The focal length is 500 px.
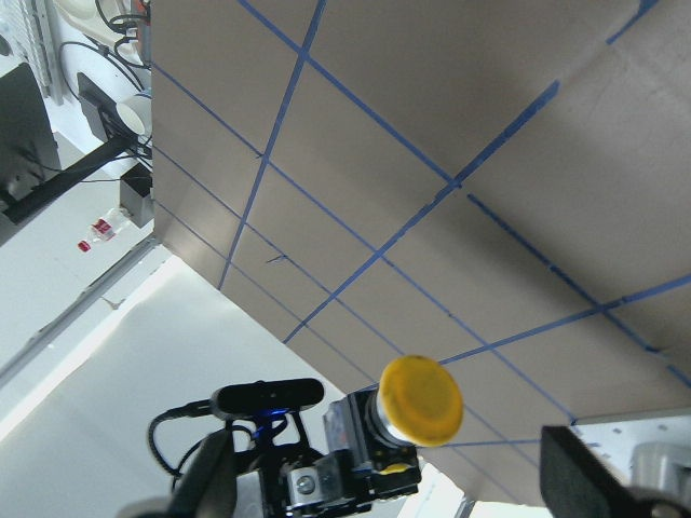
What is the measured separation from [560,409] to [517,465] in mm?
340

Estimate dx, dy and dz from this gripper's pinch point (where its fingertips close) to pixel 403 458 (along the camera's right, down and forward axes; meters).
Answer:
(0.022, 0.065, 0.148)

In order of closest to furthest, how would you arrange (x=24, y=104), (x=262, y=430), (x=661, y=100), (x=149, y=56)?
(x=262, y=430), (x=661, y=100), (x=149, y=56), (x=24, y=104)

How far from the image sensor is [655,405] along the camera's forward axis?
2.260ft

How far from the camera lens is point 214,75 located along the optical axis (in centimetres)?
73.6

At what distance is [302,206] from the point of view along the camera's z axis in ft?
2.79

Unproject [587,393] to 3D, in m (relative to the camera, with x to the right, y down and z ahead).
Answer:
(0.366, 0.205, 0.764)

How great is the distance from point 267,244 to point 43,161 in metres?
0.56

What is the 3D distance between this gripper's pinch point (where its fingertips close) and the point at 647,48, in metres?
0.39

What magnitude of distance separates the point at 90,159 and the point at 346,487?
3.631ft

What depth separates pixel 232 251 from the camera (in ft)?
3.85

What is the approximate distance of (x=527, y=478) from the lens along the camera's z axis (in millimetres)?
1124

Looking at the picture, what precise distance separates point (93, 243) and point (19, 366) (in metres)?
0.36

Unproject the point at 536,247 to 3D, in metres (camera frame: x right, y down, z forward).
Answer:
(0.228, -0.014, 0.609)

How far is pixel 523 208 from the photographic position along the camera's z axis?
0.58 metres

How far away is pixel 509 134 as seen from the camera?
519 mm

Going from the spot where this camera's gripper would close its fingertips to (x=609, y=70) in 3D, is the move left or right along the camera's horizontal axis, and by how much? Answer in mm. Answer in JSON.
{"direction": "right", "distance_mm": 208}

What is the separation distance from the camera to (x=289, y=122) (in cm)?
71.3

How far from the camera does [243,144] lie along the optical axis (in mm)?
820

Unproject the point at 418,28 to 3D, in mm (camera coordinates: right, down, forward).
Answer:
(69, -227, 493)

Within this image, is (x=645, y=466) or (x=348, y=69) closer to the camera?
(x=348, y=69)

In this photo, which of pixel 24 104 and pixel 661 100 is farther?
pixel 24 104

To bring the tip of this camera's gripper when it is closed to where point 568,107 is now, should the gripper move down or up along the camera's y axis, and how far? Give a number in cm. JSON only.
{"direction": "up", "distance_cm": 19.7}

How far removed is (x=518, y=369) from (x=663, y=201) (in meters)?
0.42

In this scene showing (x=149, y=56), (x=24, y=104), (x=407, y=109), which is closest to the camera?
(x=407, y=109)

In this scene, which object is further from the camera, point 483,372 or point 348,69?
point 483,372

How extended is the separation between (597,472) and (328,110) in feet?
1.94
